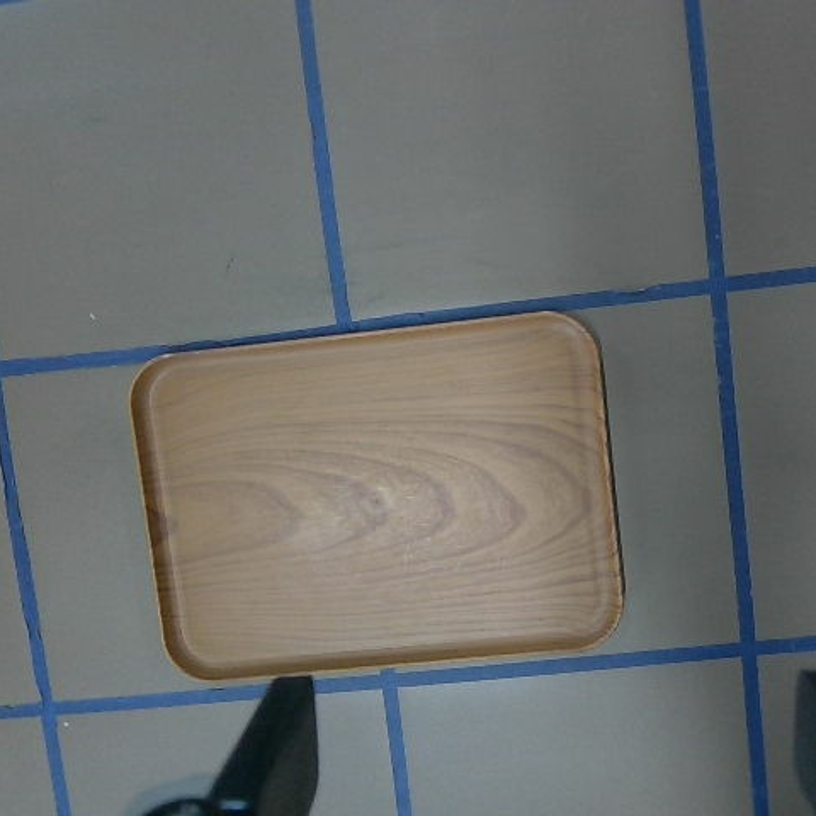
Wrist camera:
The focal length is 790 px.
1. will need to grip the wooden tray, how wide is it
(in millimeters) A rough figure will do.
312
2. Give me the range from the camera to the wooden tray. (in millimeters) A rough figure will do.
526
